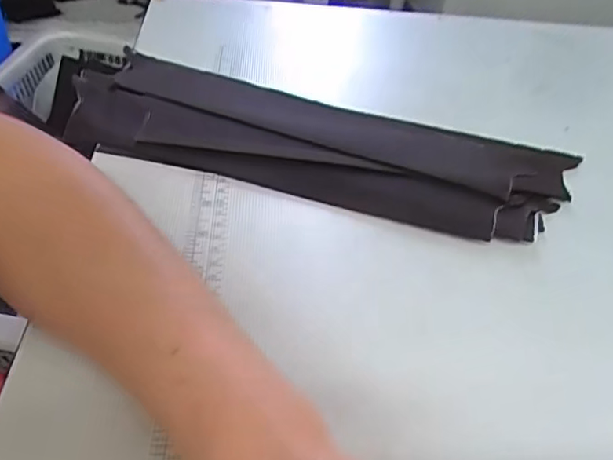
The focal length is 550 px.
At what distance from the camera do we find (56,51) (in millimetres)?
675

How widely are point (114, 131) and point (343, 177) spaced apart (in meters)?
0.159

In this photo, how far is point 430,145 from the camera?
1.243 feet

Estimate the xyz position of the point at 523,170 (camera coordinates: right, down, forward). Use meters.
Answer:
(0.151, -0.041, 0.379)

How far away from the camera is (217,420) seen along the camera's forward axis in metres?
0.186

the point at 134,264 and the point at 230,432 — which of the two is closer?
the point at 230,432

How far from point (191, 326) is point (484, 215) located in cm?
21.0

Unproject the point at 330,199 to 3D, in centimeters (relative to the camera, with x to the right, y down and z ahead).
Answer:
(1.5, -1.9, 33.6)

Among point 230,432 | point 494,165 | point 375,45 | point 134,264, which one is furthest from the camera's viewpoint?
point 375,45

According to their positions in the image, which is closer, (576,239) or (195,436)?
(195,436)

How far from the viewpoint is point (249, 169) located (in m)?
0.342

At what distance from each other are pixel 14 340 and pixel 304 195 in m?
0.225

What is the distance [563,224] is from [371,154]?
132 mm

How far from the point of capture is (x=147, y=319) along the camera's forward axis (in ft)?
0.669

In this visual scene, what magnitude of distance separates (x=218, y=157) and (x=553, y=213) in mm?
221

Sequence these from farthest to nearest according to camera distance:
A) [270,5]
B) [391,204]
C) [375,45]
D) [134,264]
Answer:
[375,45]
[270,5]
[391,204]
[134,264]

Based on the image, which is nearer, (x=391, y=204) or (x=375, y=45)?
(x=391, y=204)

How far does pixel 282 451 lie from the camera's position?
0.584ft

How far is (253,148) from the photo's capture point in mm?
358

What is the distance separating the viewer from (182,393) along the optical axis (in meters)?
0.192

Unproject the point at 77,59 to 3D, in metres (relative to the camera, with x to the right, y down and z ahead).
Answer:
(-0.291, -0.217, 0.694)

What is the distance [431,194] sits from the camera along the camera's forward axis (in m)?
0.344

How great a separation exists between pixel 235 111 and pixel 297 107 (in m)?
0.051
